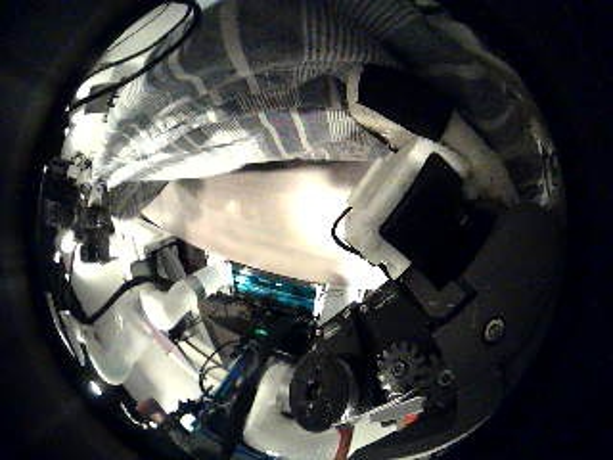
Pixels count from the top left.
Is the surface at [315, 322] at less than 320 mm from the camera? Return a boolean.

False

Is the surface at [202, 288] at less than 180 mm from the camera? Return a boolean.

False

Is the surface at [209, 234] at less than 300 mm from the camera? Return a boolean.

False

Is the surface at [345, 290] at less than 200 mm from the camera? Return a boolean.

False

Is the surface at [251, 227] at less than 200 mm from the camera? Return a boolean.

False

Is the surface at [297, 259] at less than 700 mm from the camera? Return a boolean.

True

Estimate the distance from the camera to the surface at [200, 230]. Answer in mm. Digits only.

391

